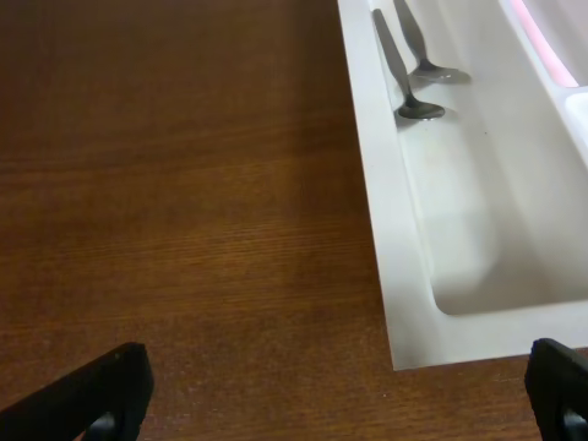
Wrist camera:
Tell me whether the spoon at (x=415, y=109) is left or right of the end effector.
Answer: right
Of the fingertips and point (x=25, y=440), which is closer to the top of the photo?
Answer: the fingertips
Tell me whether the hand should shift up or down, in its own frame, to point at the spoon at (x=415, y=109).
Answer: up
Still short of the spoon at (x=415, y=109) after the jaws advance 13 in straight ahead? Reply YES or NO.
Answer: NO
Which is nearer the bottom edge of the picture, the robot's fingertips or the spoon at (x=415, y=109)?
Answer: the robot's fingertips
